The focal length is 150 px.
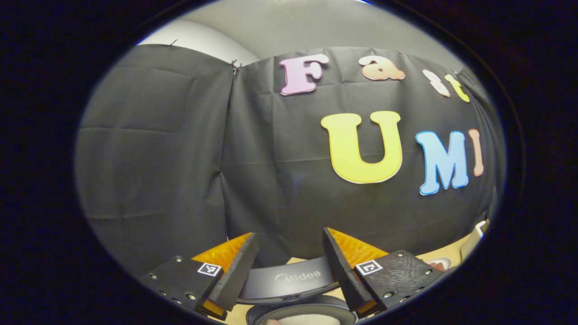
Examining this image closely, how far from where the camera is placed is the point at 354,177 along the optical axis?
0.546 metres

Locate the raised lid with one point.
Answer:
(293,282)

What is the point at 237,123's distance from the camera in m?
0.738

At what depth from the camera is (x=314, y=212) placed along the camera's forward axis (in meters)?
0.587

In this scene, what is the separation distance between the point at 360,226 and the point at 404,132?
0.524 metres

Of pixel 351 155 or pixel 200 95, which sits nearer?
pixel 351 155

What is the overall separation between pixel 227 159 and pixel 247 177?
0.167 meters

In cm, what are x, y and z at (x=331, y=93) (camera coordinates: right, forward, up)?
(21.7, 62.7, 41.1)

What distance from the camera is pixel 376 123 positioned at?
0.540m

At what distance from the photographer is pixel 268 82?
0.749 m

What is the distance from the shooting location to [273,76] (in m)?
0.750

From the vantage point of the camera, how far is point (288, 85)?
0.707 metres

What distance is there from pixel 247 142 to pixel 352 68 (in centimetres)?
76.7

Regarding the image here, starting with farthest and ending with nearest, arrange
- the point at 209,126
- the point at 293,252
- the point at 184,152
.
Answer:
1. the point at 209,126
2. the point at 293,252
3. the point at 184,152

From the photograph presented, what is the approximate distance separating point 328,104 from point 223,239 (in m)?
0.921

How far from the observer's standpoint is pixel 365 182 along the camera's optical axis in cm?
52.9

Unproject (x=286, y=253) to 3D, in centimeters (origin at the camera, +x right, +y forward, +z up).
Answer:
(-0.8, 60.9, -51.0)

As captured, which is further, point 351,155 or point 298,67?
point 298,67
